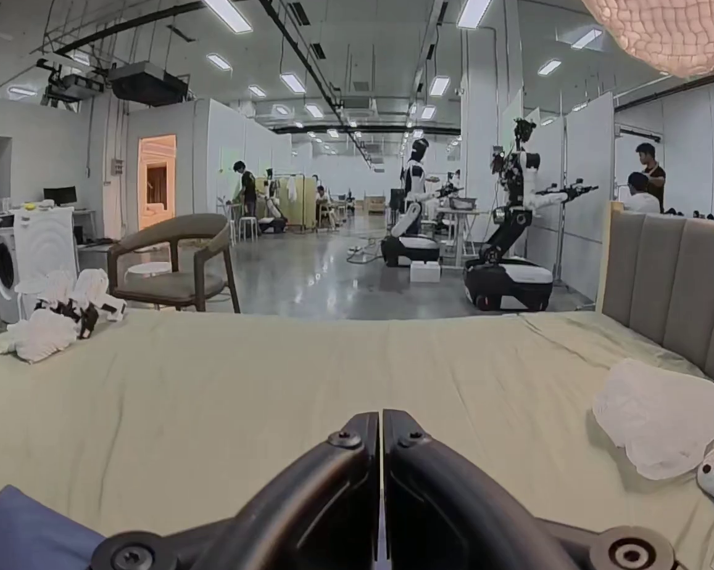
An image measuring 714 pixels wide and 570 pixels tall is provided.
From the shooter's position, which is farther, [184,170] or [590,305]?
[184,170]

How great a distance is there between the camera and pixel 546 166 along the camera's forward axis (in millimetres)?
3360

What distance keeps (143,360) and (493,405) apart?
77.0 cm

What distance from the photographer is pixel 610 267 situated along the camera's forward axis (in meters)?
0.946

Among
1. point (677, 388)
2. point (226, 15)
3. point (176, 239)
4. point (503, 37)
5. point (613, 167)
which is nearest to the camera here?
point (677, 388)

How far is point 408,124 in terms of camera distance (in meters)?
7.274

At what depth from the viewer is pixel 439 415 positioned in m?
0.566

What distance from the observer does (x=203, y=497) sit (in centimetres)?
37.5

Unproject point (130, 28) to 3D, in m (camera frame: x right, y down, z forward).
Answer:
(-3.587, -3.798, 3.665)

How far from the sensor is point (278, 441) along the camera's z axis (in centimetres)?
50.4

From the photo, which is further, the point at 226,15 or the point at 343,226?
the point at 343,226

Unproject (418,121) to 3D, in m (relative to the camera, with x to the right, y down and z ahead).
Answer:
(1.338, -3.658, 7.170)

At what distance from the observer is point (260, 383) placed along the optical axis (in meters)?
0.676

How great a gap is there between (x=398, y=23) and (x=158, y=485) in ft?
25.080

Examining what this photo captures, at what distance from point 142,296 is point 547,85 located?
325.35 inches

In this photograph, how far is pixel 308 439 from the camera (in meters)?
0.512

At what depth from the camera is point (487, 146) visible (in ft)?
17.625

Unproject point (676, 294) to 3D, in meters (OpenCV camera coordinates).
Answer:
(0.798, 0.040, 0.637)

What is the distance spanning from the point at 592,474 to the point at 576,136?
3249 millimetres

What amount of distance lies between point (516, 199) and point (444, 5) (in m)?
5.143

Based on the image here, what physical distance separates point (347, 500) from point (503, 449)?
1.596 feet

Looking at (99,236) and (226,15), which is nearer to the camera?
(226,15)

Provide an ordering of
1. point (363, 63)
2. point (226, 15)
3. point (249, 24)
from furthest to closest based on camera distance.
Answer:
point (363, 63) → point (249, 24) → point (226, 15)
